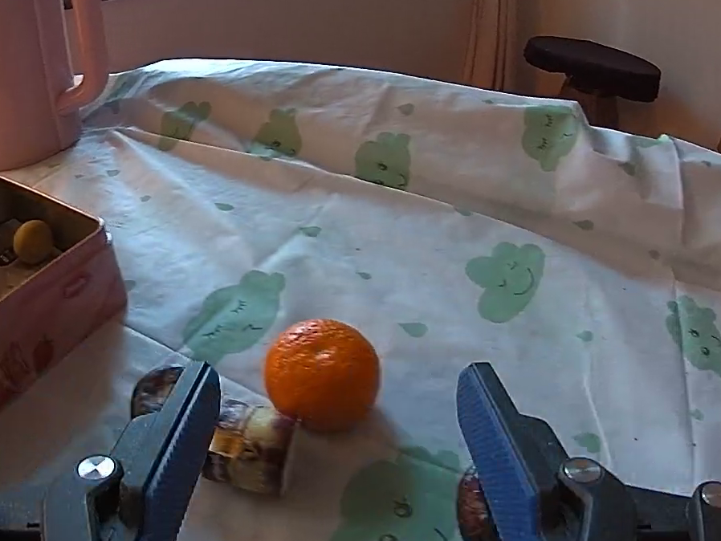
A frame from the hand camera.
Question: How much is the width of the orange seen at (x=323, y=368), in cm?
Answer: around 4.4 cm

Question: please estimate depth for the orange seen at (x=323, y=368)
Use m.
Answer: around 0.178 m

